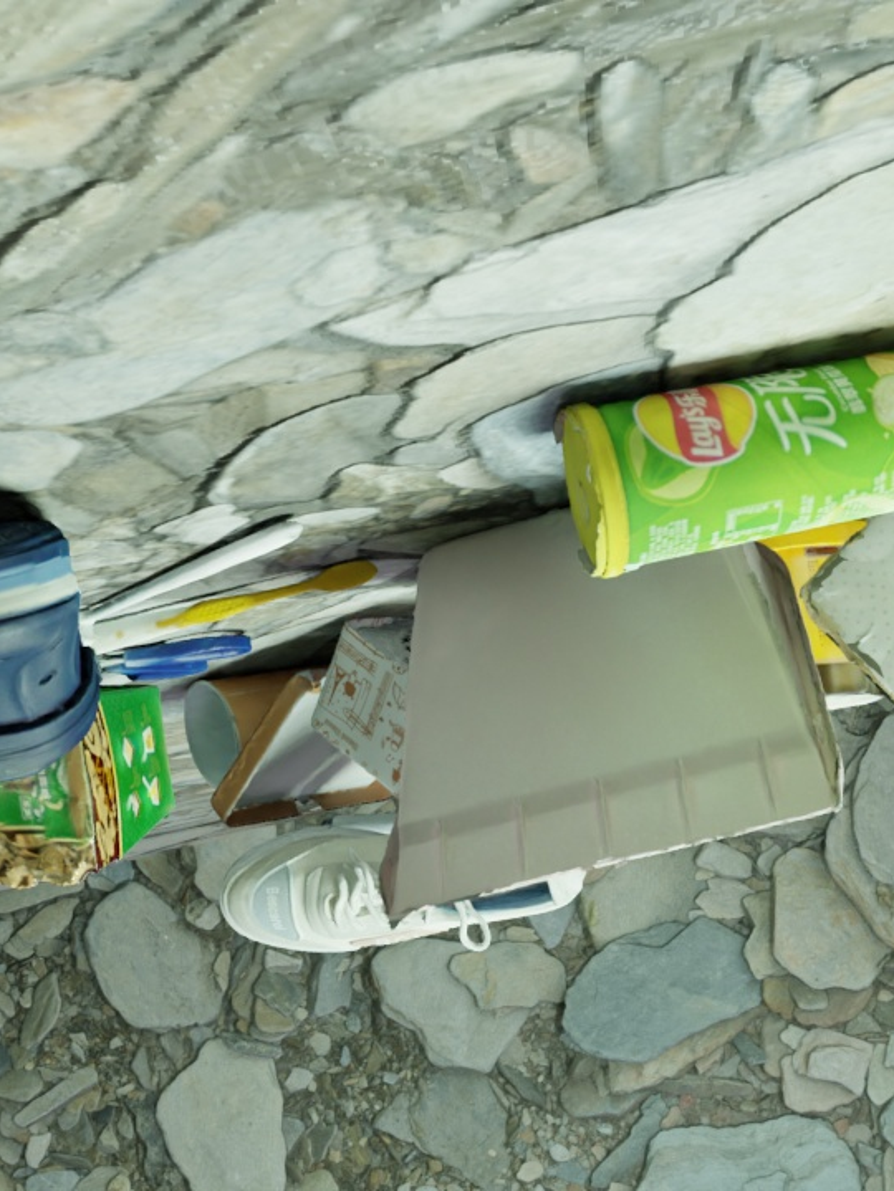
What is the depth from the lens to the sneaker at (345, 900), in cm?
98.2
